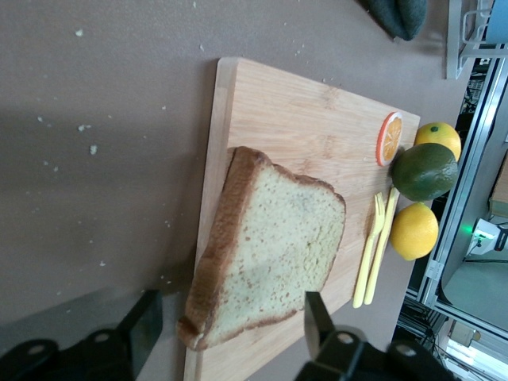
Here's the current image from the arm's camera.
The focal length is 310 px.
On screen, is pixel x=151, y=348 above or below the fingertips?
Pixel x=151, y=348 appears below the fingertips in the image.
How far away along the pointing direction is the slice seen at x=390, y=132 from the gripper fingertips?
In the pointing direction, the distance still to close between the jaws and the slice seen at x=390, y=132 is 16.9 cm.
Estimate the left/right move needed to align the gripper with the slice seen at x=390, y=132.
The left/right displacement of the slice seen at x=390, y=132 relative to the tool tip is 15.4 cm right.
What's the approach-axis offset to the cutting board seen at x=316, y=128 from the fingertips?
The approach depth from the fingertips to the cutting board seen at x=316, y=128 is about 7.4 cm.
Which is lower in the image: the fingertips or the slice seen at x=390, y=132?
In the image, the fingertips appear lower than the slice seen at x=390, y=132.
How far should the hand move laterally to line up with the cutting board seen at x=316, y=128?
Measured sideways from the fingers, the position of the cutting board seen at x=316, y=128 is 5.6 cm right.
